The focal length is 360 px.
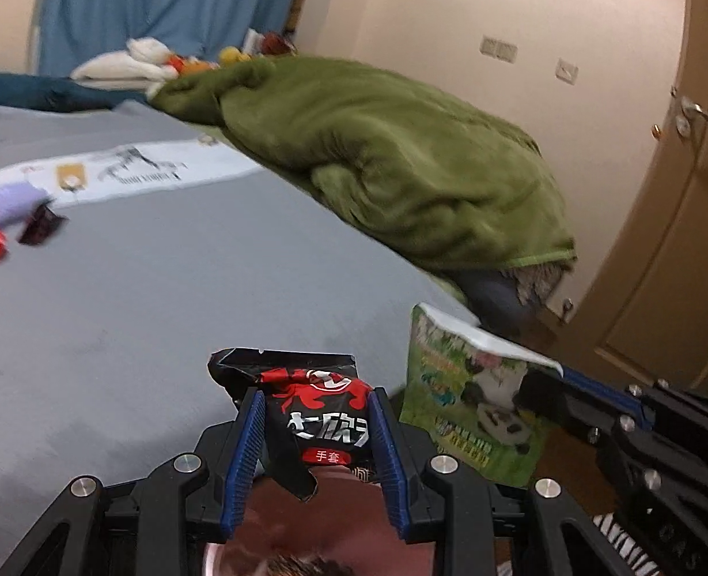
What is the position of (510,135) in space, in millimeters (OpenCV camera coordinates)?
(344, -331, 666)

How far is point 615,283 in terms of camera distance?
0.809 meters

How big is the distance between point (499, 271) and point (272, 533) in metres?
0.474

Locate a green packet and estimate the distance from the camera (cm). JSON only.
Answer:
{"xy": [462, 394], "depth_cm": 16.2}

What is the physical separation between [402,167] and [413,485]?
0.447 meters

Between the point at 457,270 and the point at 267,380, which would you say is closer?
the point at 267,380

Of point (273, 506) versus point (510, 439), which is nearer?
point (510, 439)

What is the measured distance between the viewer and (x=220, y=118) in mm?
1000

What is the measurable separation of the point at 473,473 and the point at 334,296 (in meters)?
0.325

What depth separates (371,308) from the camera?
1.286ft

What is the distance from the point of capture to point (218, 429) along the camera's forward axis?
0.088 m

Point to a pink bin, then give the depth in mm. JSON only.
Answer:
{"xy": [375, 561], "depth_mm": 379}

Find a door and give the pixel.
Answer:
(692, 192)

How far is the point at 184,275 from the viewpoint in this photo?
1.167 feet

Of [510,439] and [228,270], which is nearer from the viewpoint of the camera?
[510,439]

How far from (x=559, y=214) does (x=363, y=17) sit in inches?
72.64

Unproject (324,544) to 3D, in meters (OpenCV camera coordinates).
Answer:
(-0.035, 0.375, 0.420)

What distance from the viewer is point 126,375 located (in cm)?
23.0

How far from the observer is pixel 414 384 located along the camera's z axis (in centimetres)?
18.9

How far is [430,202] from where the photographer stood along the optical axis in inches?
18.35
